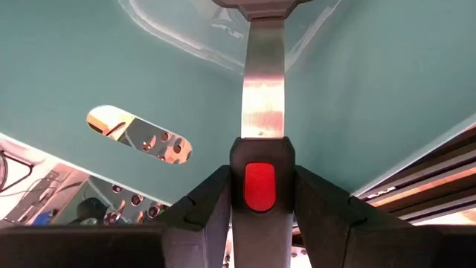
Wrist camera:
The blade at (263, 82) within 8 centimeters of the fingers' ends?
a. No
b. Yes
b. Yes

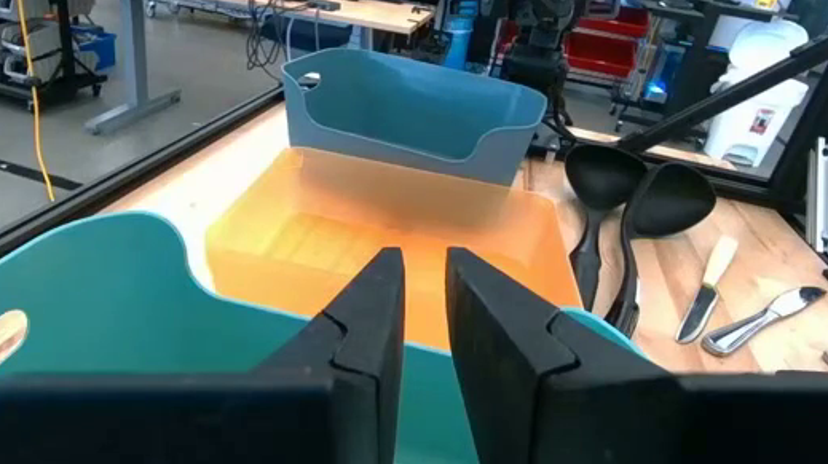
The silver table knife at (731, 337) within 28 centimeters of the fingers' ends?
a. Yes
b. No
b. No

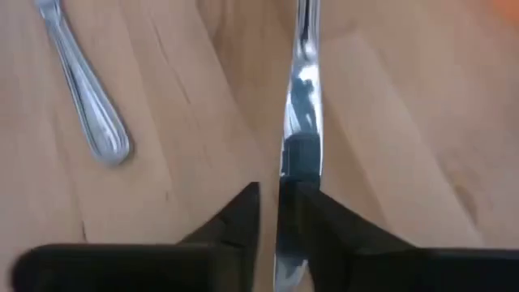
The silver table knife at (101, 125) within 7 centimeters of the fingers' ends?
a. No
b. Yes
a. No

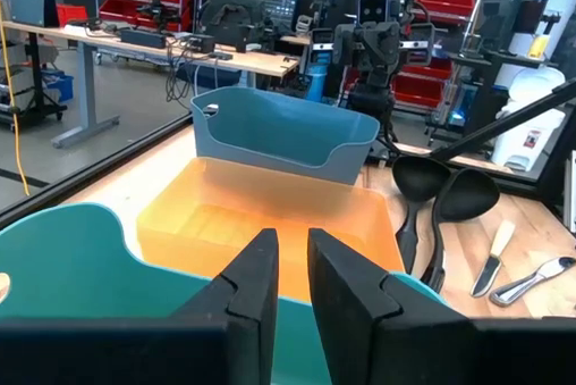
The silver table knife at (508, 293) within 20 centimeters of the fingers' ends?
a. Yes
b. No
b. No

